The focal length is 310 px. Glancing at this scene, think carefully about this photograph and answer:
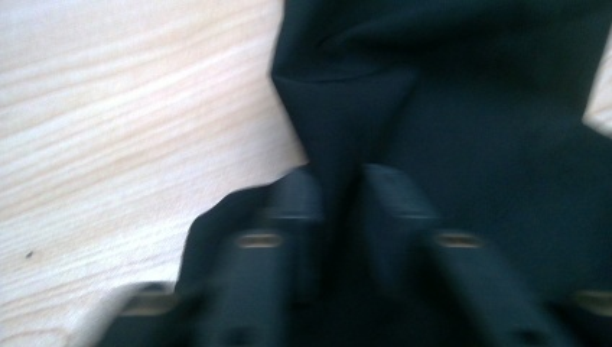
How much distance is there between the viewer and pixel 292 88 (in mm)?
132

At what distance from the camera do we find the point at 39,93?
157mm

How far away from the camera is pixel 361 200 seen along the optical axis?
0.10 metres

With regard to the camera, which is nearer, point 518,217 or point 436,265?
point 436,265

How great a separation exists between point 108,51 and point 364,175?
6.25 inches

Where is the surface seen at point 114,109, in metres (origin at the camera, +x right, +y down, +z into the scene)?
(-0.094, -0.032, 0.153)

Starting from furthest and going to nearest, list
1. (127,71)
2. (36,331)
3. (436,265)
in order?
(127,71) → (36,331) → (436,265)

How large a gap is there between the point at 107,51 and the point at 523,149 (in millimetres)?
212

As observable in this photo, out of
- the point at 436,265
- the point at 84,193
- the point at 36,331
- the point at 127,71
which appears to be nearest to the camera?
the point at 436,265

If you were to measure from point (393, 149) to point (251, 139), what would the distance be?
0.06 meters

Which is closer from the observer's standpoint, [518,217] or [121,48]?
[518,217]

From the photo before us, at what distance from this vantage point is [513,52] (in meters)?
0.15

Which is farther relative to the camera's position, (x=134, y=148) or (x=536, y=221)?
(x=134, y=148)

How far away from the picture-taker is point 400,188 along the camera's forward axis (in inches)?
3.48

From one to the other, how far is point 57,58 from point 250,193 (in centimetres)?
14.1

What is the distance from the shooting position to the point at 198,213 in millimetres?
131

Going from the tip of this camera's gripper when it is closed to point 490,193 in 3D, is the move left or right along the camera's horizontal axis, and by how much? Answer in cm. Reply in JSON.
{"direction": "right", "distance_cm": 6.2}

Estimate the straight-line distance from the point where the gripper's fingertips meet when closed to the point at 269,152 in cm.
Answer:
4.3

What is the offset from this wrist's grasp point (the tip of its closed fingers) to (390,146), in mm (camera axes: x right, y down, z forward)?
(26, -19, 19)

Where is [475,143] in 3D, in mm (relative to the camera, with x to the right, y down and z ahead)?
(73, -13, 135)

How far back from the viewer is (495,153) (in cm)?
13.1

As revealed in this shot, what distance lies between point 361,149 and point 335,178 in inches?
0.86

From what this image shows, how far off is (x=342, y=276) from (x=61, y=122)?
150mm

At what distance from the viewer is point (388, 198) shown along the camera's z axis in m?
0.08

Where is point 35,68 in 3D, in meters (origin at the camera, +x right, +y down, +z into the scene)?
(-0.143, -0.056, 0.165)

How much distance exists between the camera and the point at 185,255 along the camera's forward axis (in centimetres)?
10.6

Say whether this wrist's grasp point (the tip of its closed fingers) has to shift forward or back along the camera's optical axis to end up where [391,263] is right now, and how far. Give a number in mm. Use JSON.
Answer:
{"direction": "back", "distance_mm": 34}
